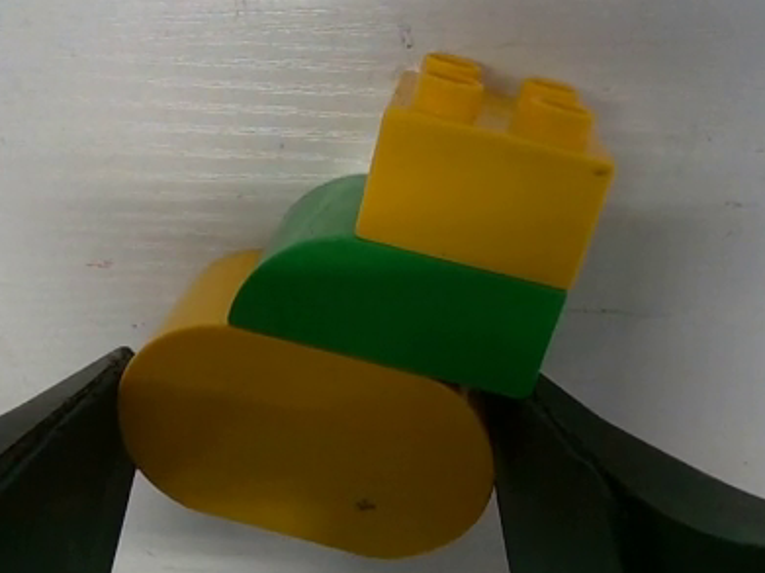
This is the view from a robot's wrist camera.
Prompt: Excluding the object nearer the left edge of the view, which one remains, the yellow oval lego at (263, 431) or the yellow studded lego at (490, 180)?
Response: The yellow studded lego

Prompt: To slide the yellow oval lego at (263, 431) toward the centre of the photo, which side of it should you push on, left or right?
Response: Left

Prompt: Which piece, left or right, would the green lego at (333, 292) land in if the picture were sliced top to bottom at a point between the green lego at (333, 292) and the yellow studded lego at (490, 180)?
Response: Left

